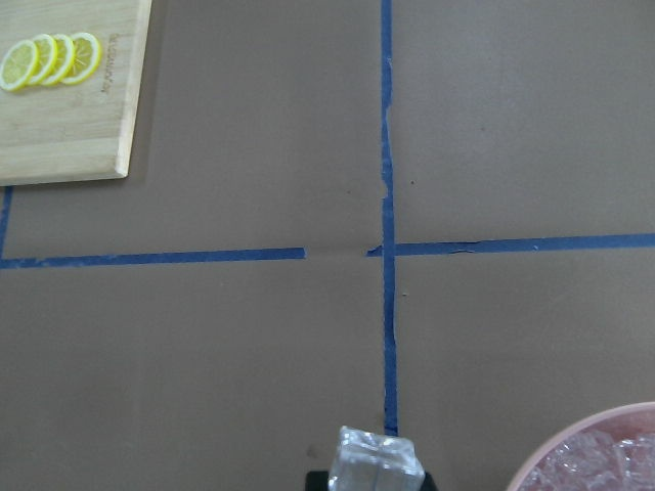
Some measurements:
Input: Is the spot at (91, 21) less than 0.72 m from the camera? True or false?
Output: True
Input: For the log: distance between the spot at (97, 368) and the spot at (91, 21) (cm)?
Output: Roughly 36.4 cm.
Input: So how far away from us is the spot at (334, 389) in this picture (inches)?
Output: The spot at (334, 389) sits about 14.9 in away.
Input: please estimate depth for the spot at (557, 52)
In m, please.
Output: The camera is 0.403 m from the spot at (557, 52).
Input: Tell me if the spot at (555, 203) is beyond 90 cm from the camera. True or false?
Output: False
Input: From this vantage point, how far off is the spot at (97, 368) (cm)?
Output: Roughly 42.8 cm from the viewpoint.
